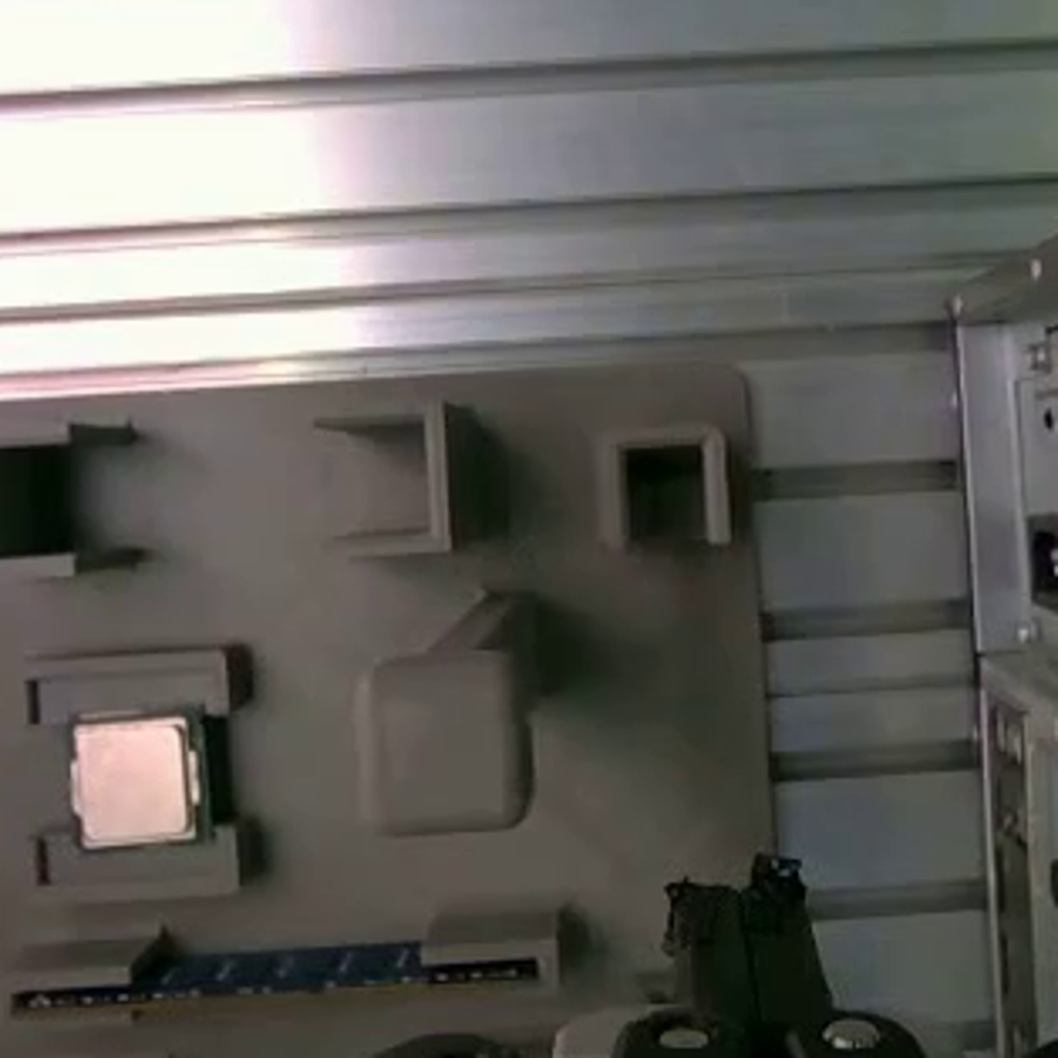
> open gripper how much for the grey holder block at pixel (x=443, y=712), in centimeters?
3.0 cm.
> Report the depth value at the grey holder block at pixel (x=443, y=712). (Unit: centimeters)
23.0 cm.
